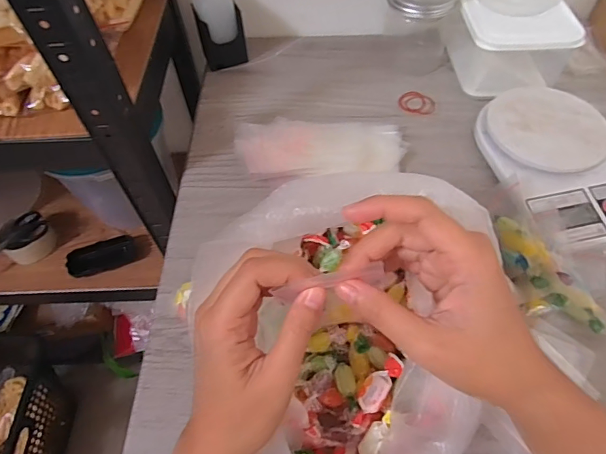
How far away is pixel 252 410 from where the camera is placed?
0.217 meters

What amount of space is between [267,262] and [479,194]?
1.097 ft

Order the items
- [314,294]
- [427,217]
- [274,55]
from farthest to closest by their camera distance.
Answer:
[274,55] → [314,294] → [427,217]

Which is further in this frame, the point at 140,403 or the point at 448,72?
the point at 448,72

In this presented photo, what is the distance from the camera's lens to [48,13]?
1.029 ft

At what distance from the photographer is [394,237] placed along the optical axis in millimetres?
219

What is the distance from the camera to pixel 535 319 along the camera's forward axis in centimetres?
39.7

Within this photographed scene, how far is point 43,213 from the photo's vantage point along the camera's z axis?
32.00 inches

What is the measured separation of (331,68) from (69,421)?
39.72 inches

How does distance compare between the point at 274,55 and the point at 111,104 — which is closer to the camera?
the point at 111,104

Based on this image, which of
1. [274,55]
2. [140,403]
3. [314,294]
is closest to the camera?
[314,294]

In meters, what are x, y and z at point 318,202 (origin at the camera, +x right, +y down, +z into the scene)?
(0.011, -0.017, 0.287)

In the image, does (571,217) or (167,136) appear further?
(167,136)

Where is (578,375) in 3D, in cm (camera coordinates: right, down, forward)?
(23.4, 12.5, 37.1)

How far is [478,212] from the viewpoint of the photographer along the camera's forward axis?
28.4cm

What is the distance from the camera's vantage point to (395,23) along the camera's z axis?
558 mm

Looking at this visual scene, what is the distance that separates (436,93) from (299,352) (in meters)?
0.472

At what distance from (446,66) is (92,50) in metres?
0.466

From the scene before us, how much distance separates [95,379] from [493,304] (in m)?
1.133

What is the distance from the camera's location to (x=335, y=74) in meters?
0.622

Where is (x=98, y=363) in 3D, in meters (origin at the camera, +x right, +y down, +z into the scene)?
(-0.507, 0.335, 1.076)

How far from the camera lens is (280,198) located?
0.982ft

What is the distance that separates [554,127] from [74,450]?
122.5cm
